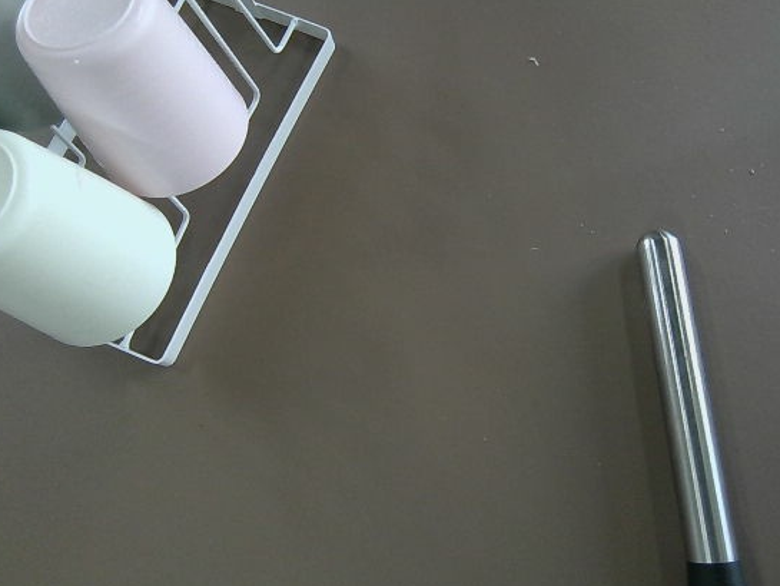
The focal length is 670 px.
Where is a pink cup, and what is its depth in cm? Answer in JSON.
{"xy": [153, 106], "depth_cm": 27.4}
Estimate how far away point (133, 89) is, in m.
0.27
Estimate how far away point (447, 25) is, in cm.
43.3
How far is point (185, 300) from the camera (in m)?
0.39
